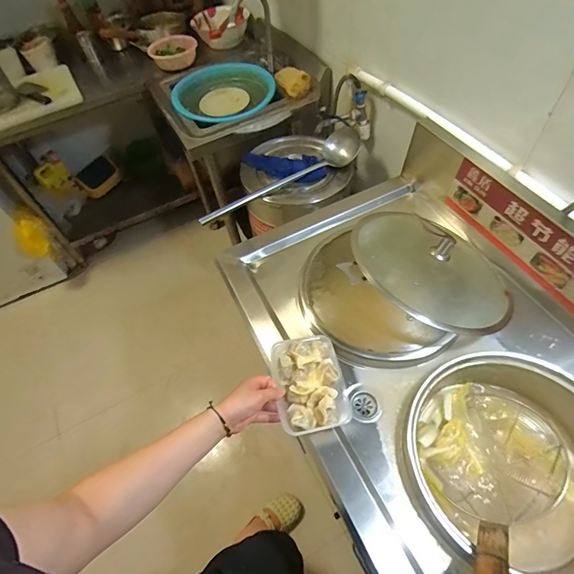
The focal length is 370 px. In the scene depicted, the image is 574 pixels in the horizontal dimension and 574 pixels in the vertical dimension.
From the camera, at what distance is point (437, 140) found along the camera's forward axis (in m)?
0.793

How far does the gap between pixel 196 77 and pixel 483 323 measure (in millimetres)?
1246

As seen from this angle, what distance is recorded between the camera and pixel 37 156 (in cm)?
171.1

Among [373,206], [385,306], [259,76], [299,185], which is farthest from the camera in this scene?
[259,76]

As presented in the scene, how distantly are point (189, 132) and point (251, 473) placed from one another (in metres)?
1.182

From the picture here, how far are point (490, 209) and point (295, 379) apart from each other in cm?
50.6

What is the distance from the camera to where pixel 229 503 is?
128.9cm

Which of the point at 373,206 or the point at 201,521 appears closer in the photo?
the point at 373,206

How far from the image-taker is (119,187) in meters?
1.878

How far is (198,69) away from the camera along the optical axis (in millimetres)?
1330

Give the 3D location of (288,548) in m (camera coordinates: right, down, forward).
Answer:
(0.003, 0.528, 0.744)

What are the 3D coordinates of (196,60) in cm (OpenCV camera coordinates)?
(-32.8, -82.6, 134.1)

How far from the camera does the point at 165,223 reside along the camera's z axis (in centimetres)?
183.1

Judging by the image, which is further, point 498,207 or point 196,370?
point 196,370

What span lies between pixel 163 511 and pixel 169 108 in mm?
1334

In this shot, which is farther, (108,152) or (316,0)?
(108,152)

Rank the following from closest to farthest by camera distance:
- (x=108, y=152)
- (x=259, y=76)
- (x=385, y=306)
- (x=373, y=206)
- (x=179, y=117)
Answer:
(x=385, y=306) → (x=373, y=206) → (x=179, y=117) → (x=259, y=76) → (x=108, y=152)

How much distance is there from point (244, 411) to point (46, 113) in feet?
3.995

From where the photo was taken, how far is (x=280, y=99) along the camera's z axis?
118.5 cm

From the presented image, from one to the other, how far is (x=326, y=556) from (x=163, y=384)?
2.642ft

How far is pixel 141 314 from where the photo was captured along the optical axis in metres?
1.575

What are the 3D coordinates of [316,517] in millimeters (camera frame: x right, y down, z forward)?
(97, 764, 1220)

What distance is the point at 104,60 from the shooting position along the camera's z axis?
1.434m
